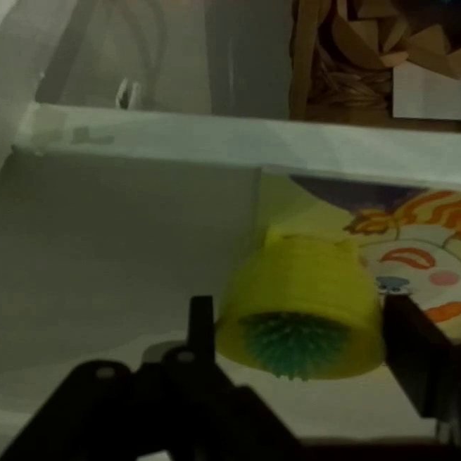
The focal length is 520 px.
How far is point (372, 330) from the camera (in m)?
0.15
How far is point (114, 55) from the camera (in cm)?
47.8
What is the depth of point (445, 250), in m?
0.16
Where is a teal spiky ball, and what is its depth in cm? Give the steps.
Location: (293, 340)
Edge pixels: (245, 343), (343, 348)
Size in the image = √((343 - 245)² + (348 - 343)²) = 98 px
Physical size ≈ 3.1 cm
Depth = focal length × physical size / size in the image = 520 × 3.1 / 98 = 16.4 cm
